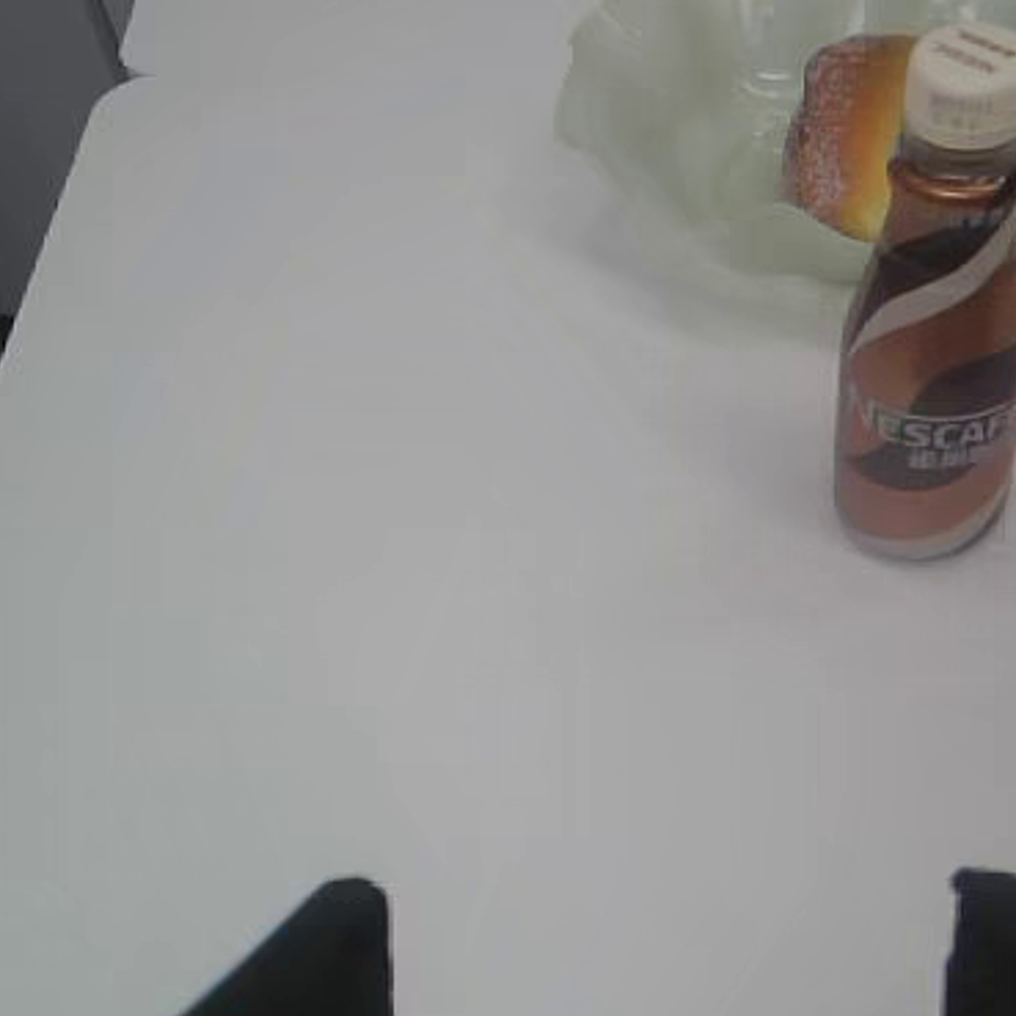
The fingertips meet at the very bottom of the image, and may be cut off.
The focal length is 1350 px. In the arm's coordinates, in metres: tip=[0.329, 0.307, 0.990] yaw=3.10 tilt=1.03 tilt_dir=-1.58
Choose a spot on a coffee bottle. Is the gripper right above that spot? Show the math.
Coffee bottle: at (937, 331)
Going straight down, the gripper lands: below the image
Offset right in the image ≈ 0.071 m
Offset up in the image ≈ 0.246 m
Image right, in the arm's axes = (cos(yaw), sin(yaw)) = (cos(3.10), sin(3.10)) = (-0.999, 0.042)
Image up, in the arm's axes = (-sin(yaw), cos(yaw)) = (-0.042, -0.999)
Move = offset right × image right + offset up × image up = 0.071 × (-0.999, 0.042) + 0.246 × (-0.042, -0.999) = (-0.081, -0.243) m
New position = tip + move = (0.329, 0.307) + (-0.081, -0.243) = (0.248, 0.064) m
Length of the move = √((-0.081)² + (-0.243)²) = 0.256 m
Lined up (within 0.02 m)? 0.256 ≥ 0.02, so no
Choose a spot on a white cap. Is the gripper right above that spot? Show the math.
White cap: at (967, 81)
Going straight down, the gripper lands: below the image
Offset right in the image ≈ 0.070 m
Offset up in the image ≈ 0.260 m
Image right, in the arm's axes = (cos(yaw), sin(yaw)) = (cos(3.10), sin(3.10)) = (-0.999, 0.042)
Image up, in the arm's axes = (-sin(yaw), cos(yaw)) = (-0.042, -0.999)
Move = offset right × image right + offset up × image up = 0.070 × (-0.999, 0.042) + 0.260 × (-0.042, -0.999) = (-0.081, -0.257) m
New position = tip + move = (0.329, 0.307) + (-0.081, -0.257) = (0.248, 0.050) m
Length of the move = √((-0.081)² + (-0.257)²) = 0.269 m
Lined up (within 0.02 m)? 0.269 ≥ 0.02, so no
